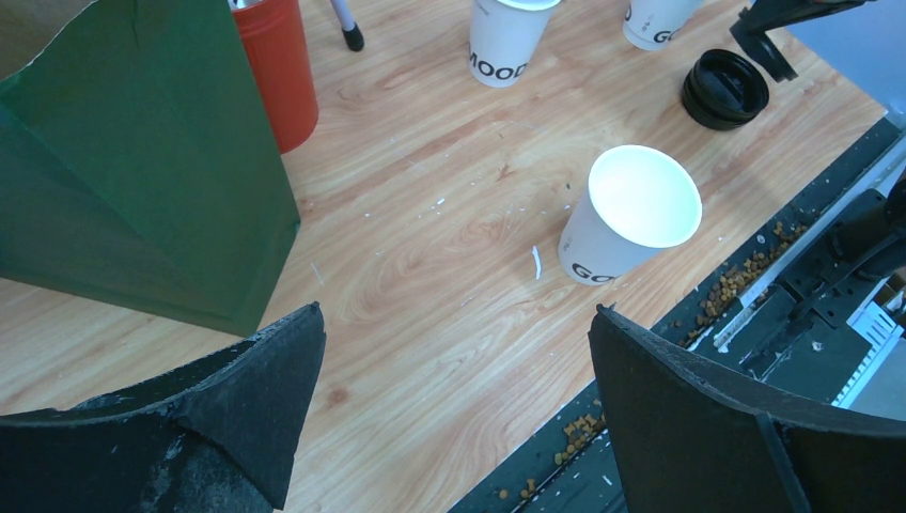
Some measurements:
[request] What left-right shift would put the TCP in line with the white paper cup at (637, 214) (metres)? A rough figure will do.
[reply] 0.13 metres to the right
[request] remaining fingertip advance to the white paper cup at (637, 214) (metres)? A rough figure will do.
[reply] around 0.16 metres
